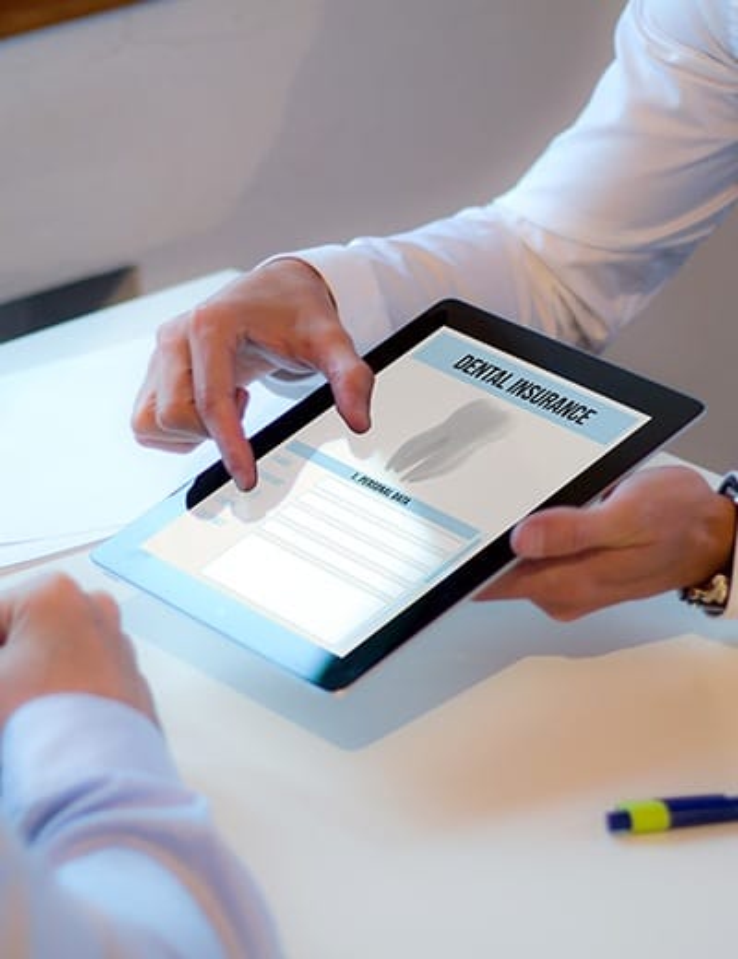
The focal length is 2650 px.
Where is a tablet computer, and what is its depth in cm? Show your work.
Pixel: (397, 495)
Edges: (165, 600), (646, 378)
Apparent size = sqrt((646 - 165)^2 + (600 - 378)^2) = 530 px
Physical size: about 25.0 cm
Depth = focal length * physical size / apparent size = 2650 * 25.0 / 530 = 125.0 cm
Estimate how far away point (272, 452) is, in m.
1.285
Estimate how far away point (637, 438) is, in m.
1.249
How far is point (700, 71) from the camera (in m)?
1.507
